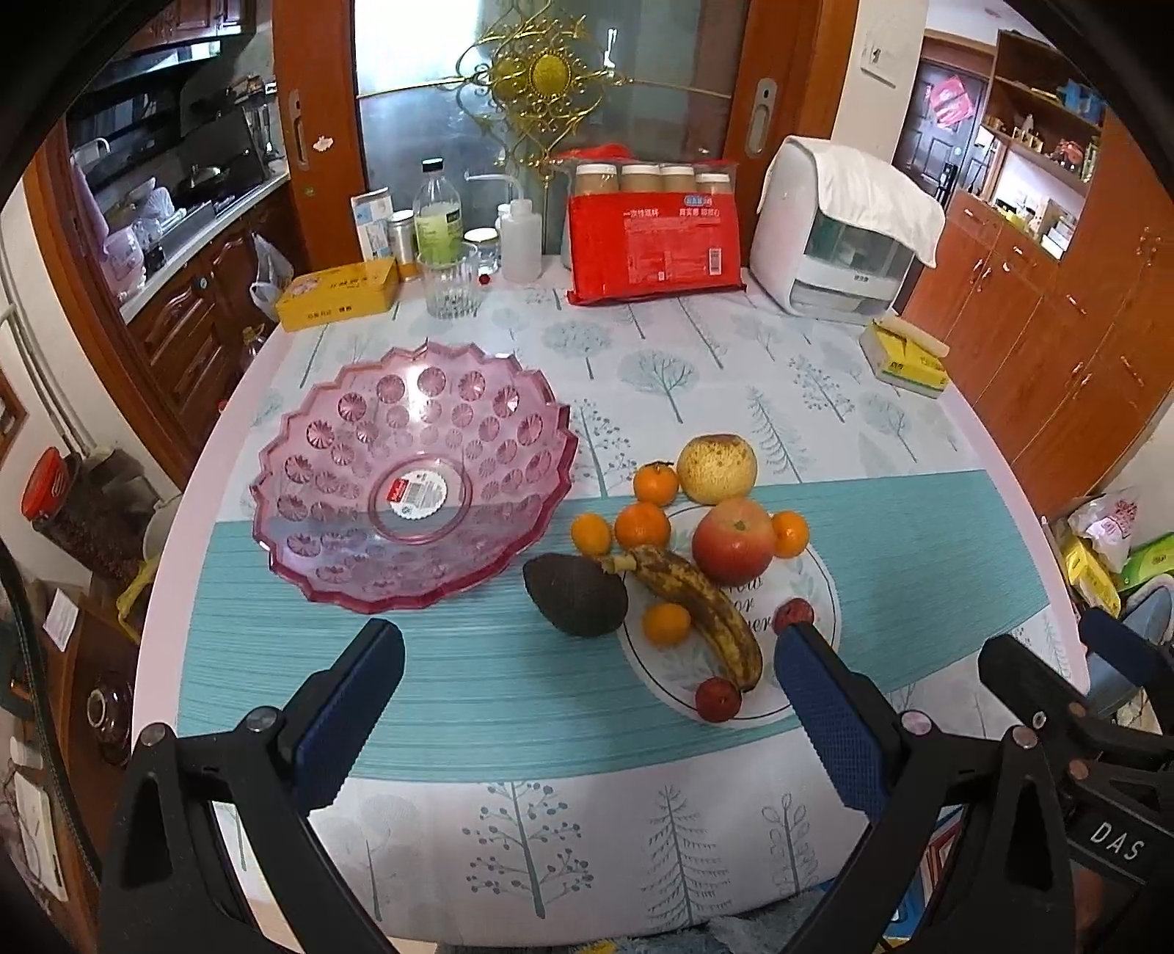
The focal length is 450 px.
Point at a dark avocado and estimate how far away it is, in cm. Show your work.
Location: (575, 595)
Endpoints: (527, 591), (627, 601)
Apparent span = sqrt((627 - 527)^2 + (601 - 591)^2) = 100 px
Actual span ≈ 7.0 cm
Distance = focal length * actual span / apparent span = 450 * 7.0 / 100 = 31.5 cm
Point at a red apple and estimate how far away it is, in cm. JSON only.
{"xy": [734, 539], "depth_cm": 32.7}
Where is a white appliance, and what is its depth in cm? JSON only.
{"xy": [844, 227], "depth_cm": 49.8}
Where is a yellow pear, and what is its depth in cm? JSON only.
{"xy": [717, 459], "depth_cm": 36.9}
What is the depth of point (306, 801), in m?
0.056
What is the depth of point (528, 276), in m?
0.628
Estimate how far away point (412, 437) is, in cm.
42.1
